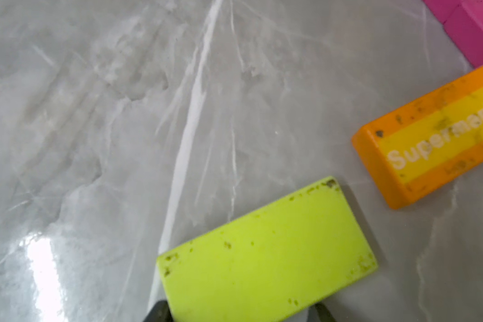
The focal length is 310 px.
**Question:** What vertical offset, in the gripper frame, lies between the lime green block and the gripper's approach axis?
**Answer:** Up by 0.7 inches.

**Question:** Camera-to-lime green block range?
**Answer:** About 3.6 inches.

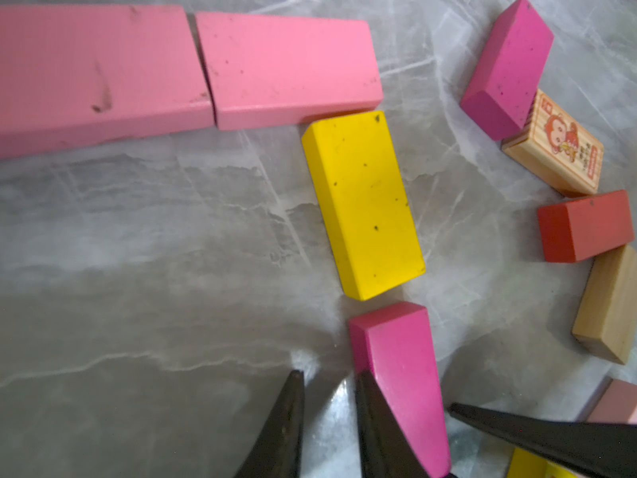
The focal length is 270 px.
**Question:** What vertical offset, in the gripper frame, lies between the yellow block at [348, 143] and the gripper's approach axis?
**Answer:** Up by 2.9 inches.

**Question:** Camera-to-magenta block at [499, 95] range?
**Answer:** About 4.9 inches.

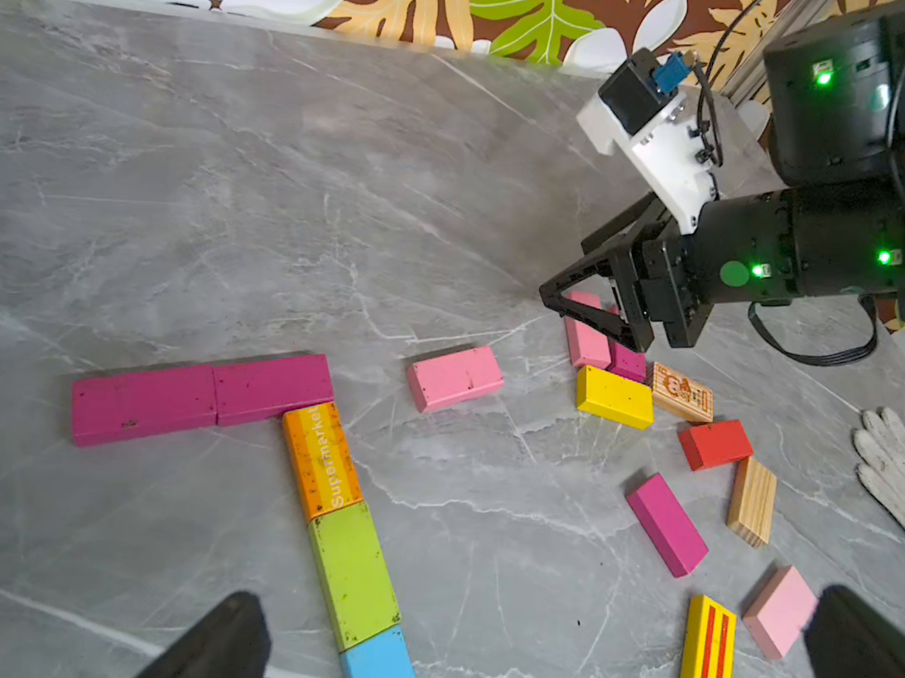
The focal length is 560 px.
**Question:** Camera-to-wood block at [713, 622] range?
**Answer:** About 14.4 inches.

